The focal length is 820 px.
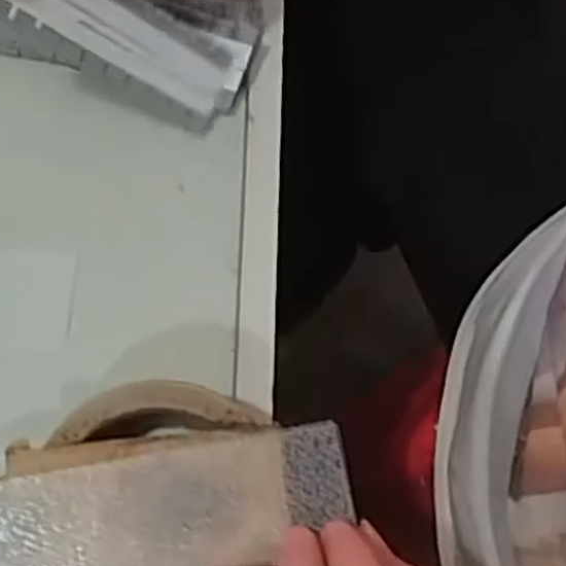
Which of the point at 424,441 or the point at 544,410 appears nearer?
the point at 544,410

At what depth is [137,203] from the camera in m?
0.372

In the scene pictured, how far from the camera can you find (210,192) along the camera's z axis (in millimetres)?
378

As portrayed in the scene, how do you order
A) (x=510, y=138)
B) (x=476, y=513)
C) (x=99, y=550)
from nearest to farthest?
(x=99, y=550) → (x=476, y=513) → (x=510, y=138)

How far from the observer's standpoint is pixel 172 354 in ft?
1.148

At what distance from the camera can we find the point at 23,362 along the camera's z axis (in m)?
0.341

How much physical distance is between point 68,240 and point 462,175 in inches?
12.63

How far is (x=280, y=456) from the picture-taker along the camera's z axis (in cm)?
29.1

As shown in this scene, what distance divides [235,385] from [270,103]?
135mm

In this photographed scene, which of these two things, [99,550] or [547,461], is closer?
[99,550]

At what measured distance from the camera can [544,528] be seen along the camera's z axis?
34.0 centimetres

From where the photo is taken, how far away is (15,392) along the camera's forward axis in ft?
1.110

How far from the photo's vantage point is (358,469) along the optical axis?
61.4cm

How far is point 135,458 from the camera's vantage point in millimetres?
288

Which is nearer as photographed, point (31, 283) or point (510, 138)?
point (31, 283)

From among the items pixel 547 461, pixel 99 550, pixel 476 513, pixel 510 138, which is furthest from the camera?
pixel 510 138

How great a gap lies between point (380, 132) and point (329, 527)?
0.370 m

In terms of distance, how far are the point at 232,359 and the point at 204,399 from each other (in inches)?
2.05

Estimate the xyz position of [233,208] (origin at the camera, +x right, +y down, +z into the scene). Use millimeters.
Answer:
(-23, -33, 376)

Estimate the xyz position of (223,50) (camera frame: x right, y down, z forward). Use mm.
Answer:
(-28, -104, 387)

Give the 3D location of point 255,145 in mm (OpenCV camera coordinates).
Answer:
(-13, -62, 389)

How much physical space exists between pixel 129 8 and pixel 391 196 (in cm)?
28.6
